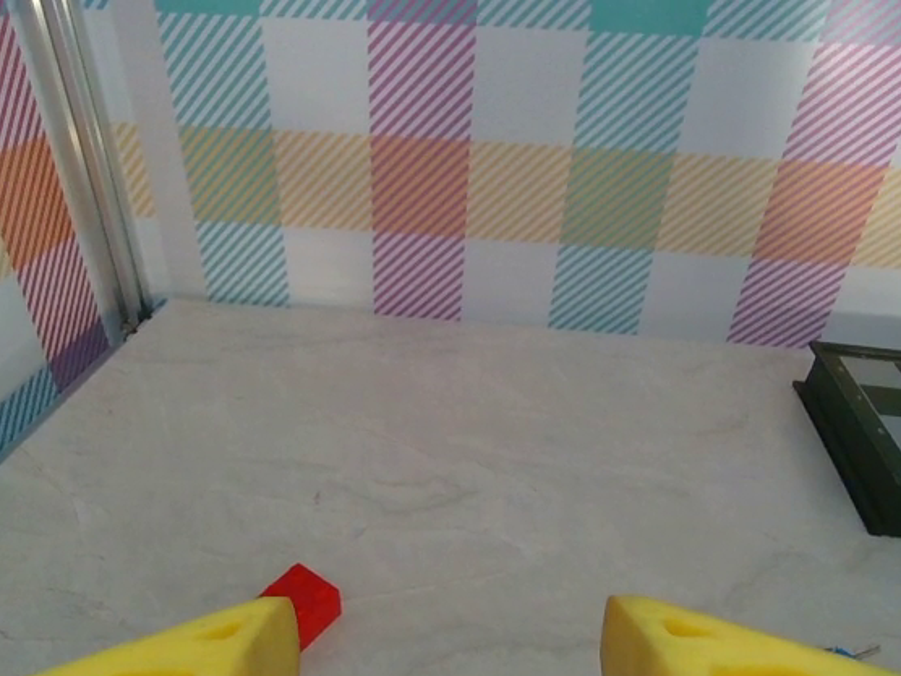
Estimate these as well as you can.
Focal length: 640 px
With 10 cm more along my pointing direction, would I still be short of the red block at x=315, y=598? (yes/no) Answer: Yes.
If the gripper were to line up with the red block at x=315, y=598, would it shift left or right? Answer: Confirmed: left.
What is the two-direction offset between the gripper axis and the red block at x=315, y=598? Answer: The gripper should go 6.7 cm left and 16.7 cm down.
